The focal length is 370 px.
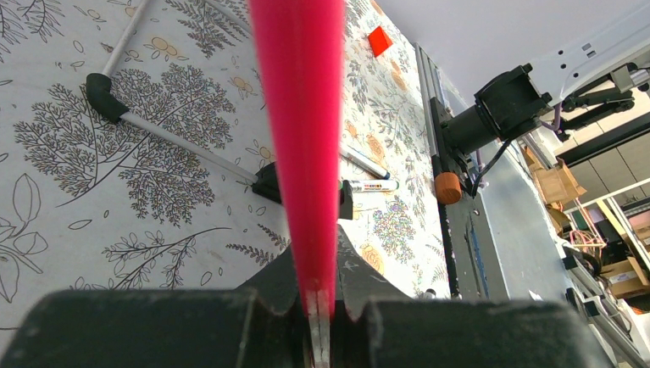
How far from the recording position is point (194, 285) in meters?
0.173

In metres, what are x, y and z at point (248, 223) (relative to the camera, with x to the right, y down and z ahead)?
(-0.045, 0.023, 0.215)

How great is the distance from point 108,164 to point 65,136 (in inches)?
0.81

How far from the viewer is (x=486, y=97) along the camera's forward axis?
50.6cm

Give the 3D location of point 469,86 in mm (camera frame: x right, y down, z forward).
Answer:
(343, -232, 861)

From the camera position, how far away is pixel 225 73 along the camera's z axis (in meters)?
0.266

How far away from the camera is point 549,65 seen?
45.6 cm

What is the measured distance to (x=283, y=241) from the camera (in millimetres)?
228

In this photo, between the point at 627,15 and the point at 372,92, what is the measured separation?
29.5 centimetres

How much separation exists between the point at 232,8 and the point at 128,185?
0.209 metres

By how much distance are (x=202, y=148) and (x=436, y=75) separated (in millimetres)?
667

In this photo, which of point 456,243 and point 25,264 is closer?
point 25,264

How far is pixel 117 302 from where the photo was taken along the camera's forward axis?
0.108 ft

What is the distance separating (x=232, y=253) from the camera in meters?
0.196

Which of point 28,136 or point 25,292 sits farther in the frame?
point 28,136

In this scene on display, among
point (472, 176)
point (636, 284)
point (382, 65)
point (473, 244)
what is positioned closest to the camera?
point (473, 244)

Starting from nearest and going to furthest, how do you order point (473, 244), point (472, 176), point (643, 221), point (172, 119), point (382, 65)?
point (172, 119) → point (473, 244) → point (382, 65) → point (472, 176) → point (643, 221)

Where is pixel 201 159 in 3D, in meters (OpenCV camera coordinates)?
(-0.072, -0.014, 0.212)

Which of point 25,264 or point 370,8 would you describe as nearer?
point 25,264

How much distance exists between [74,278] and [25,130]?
0.067 m

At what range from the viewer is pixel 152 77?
0.214m

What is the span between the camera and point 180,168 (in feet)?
0.650

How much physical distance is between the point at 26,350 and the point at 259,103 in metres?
0.261
